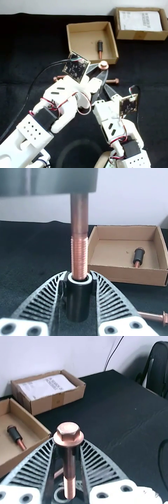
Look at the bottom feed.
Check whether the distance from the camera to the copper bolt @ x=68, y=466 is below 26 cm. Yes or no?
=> Yes.
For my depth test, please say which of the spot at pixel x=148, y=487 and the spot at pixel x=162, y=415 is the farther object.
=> Between the spot at pixel x=148, y=487 and the spot at pixel x=162, y=415, the one lying at greater depth is the spot at pixel x=162, y=415.
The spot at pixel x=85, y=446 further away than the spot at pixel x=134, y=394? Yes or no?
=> No.
